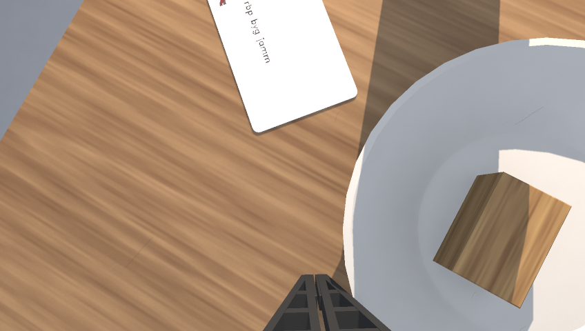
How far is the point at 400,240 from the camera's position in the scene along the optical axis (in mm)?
146

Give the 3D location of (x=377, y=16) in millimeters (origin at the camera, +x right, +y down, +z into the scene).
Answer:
(42, -73, 165)

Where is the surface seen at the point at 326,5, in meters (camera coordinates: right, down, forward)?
(0.017, -0.080, 0.168)

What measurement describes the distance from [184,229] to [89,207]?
5.0cm

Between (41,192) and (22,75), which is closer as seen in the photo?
(41,192)

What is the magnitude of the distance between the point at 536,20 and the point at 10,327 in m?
0.294

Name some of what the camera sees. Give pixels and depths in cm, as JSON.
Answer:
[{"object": "card", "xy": [283, 58], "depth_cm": 16.6}, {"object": "block", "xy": [502, 235], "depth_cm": 12.6}, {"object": "plate", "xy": [436, 170], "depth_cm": 15.2}]

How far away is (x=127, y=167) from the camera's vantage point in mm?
168

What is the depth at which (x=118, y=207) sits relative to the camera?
16.7cm

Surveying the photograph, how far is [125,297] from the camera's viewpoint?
16.2cm

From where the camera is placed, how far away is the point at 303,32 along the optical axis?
167 mm

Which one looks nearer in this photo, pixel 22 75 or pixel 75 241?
pixel 75 241

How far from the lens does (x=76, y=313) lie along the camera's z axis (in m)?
0.163

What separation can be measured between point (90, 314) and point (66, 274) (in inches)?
0.89

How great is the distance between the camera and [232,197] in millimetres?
163

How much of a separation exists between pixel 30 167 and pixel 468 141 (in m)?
0.215

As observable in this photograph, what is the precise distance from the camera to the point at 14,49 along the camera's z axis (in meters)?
1.218
